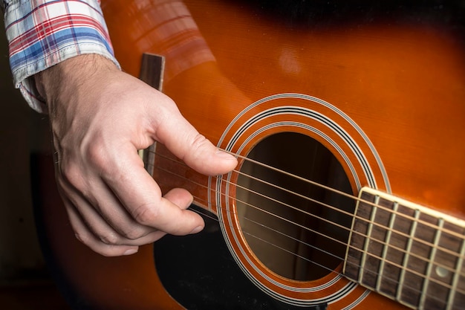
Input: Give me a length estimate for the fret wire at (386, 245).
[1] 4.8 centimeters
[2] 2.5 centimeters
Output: [1]
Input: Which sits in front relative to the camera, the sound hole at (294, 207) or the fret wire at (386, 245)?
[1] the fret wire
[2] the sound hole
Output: [1]
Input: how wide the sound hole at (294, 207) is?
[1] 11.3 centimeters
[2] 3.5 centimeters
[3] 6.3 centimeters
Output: [1]
